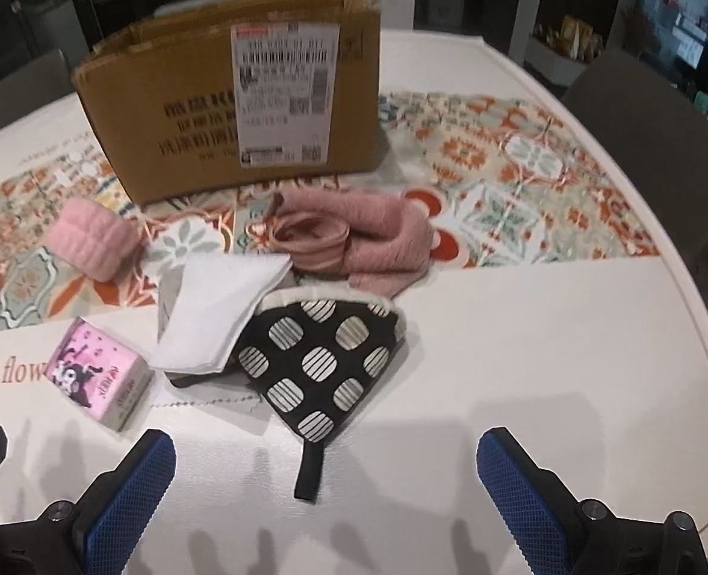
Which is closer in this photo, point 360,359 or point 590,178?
point 360,359

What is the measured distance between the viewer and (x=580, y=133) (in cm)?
41.2

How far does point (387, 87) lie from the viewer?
0.44 m

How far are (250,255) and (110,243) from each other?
0.12m

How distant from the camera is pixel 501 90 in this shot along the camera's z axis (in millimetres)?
466

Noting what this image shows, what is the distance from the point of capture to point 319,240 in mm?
231

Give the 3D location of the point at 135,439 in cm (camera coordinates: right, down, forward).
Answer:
(-13.8, 9.4, 19.1)

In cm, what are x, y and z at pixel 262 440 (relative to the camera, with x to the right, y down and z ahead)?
(-5.3, 8.9, 19.9)

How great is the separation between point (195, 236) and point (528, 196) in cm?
30.4

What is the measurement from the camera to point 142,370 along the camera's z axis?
204 millimetres

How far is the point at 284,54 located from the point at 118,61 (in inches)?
4.78

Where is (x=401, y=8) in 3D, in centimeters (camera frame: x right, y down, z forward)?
(21.5, -113.2, 118.0)

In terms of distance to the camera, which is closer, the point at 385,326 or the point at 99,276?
the point at 385,326

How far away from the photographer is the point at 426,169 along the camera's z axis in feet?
1.11

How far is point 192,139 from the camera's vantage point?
26.4cm

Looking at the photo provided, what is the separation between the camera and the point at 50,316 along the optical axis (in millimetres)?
240

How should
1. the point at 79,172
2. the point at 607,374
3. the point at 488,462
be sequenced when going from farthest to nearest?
the point at 79,172 > the point at 607,374 > the point at 488,462

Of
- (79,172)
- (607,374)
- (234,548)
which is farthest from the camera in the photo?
(79,172)

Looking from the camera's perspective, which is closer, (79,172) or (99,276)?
(99,276)

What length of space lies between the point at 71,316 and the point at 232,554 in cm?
22.5

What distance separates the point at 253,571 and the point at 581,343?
0.27 m

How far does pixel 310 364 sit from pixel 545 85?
8.384ft

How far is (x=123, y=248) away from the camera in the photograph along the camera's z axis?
0.25m
